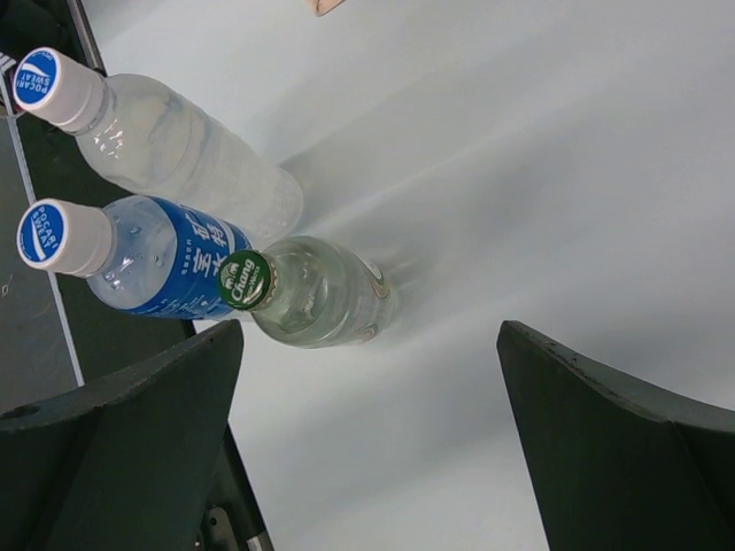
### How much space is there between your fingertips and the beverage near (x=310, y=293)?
7.9 centimetres.

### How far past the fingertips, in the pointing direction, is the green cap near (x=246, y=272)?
4.4 centimetres.

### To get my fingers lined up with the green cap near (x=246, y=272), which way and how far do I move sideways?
Left: 5.4 centimetres.

